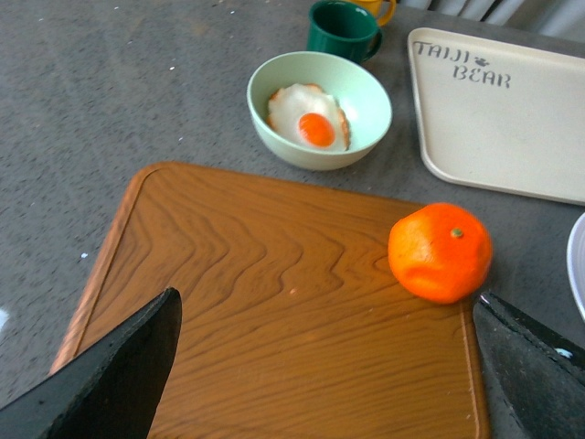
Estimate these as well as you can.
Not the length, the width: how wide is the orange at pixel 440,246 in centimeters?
7.2
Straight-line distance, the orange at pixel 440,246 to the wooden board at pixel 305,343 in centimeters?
11.5
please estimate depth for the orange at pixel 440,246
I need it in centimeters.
24.7
